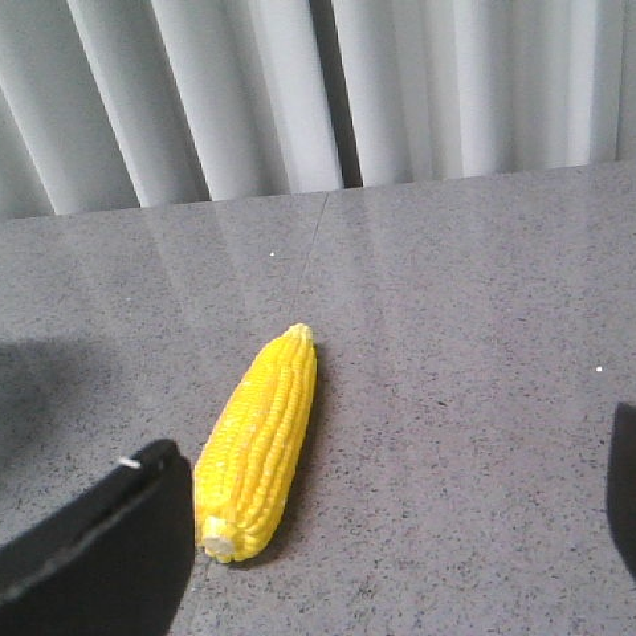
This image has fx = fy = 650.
Grasp planning: width of the corn at pixel (257, 444)? Answer in a sentence.
Answer: That'd be about 50 millimetres.
